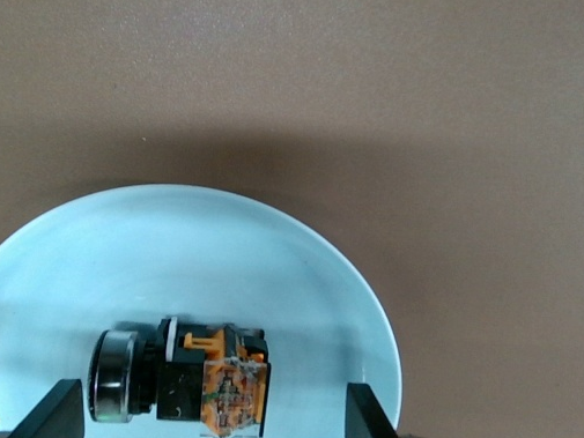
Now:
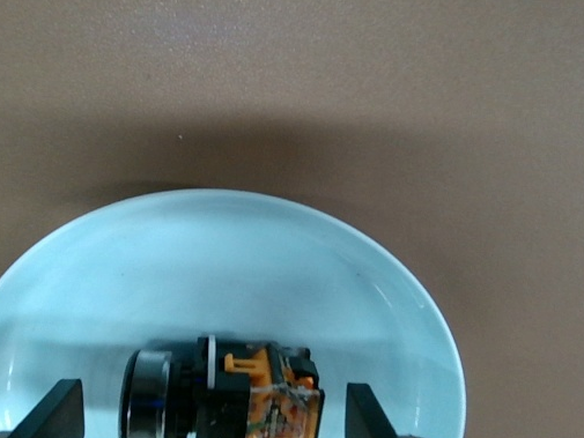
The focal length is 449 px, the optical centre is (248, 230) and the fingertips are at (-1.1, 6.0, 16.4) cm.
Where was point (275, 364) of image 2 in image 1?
[230, 342]
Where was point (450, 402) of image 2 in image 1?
[386, 378]
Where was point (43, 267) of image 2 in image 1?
[21, 256]
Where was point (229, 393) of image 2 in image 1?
[185, 365]
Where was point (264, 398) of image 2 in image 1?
[217, 370]
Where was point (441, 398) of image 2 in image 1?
[380, 376]
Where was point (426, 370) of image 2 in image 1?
[368, 352]
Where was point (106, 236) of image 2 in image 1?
[79, 227]
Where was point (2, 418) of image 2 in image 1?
out of view
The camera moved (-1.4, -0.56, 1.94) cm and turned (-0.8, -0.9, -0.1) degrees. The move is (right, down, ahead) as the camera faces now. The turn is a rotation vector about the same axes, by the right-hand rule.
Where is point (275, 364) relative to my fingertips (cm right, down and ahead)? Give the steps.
Same point in image 1: (230, 342)
Lens distortion: small
Corrected for the turn = (230, 342) rotated by (0.8, 0.9, 0.1) degrees = (237, 335)
Disparity in x = 237 - 275 = -38 px
Pixels from centre = 237 - 248 = -11 px
Depth = (focal length × move right - pixels from centre × move ahead) / disparity = (449 × (-1.4) - (-11) × 1.94) / (-38) = (-628.6 - (-21.34)) / (-38) = -607.26 / (-38) = 16.0 cm
Right of the camera = (x - centre x) × depth / focal length = (275 - 248) × 16.0 / 449 = 1.0 cm
Down from the camera = (y - centre y) × depth / focal length = (364 - 230) × 16.0 / 449 = 4.8 cm
From the fingertips = (right, down, depth) - fingertips = (1.0, 4.8, 16.0) - (-1.1, 6.0, 16.4) = (2.1, -1.2, -0.4) cm
If I closed now, would that point be between the fingertips? maybe
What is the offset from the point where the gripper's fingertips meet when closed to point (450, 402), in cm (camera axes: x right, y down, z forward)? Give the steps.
Same point in image 1: (386, 378)
Lens distortion: small
Corrected for the turn = (386, 378) rotated by (0.8, 0.9, 0.1) degrees = (393, 372)
Disparity in x = 393 - 450 = -57 px
Pixels from centre = 393 - 248 = 145 px
Depth = (focal length × move right - pixels from centre × move ahead) / disparity = (449 × (-1.4) - 145 × 1.94) / (-57) = (-628.6 - 281.3) / (-57) = -909.9 / (-57) = 16.0 cm
Right of the camera = (x - centre x) × depth / focal length = (450 - 248) × 16.0 / 449 = 7.2 cm
Down from the camera = (y - centre y) × depth / focal length = (402 - 230) × 16.0 / 449 = 6.1 cm
From the fingertips = (right, down, depth) - fingertips = (7.2, 6.1, 16.0) - (-1.1, 6.0, 16.4) = (8.3, 0.1, -0.4) cm
If I closed now, would that point be between the fingertips? no
